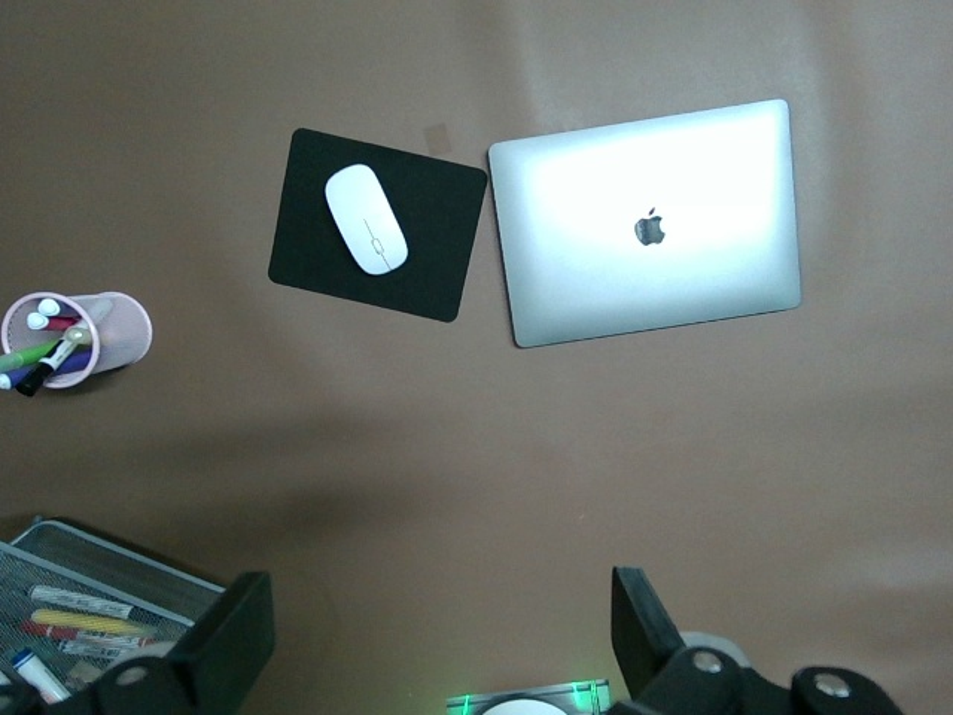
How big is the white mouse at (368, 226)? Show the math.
Actual span ≈ 11.3 cm
Edge pixels: (342, 169), (389, 272)
Span in pixels = √((389 − 342)² + (272 − 169)²) = 113 px
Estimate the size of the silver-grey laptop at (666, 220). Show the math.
Actual span ≈ 30.2 cm
Edge pixels: (502, 245), (794, 202)
Span in pixels = √((794 − 502)² + (245 − 202)²) = 295 px
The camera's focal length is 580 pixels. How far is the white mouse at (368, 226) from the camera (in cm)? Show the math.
Distance from the camera = focal length × actual span ÷ span in pixels = 580 × 11.3 ÷ 113 = 58.0 cm
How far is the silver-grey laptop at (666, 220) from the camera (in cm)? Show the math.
Distance from the camera = focal length × actual span ÷ span in pixels = 580 × 30.2 ÷ 295 = 59.4 cm
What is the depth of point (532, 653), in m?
0.676
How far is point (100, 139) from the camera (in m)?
0.596
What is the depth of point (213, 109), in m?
0.589
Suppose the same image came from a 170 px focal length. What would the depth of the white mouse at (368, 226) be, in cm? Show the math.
Distance from the camera = focal length × actual span ÷ span in pixels = 170 × 11.3 ÷ 113 = 17.0 cm
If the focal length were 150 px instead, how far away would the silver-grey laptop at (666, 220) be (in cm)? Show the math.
Distance from the camera = focal length × actual span ÷ span in pixels = 150 × 30.2 ÷ 295 = 15.4 cm
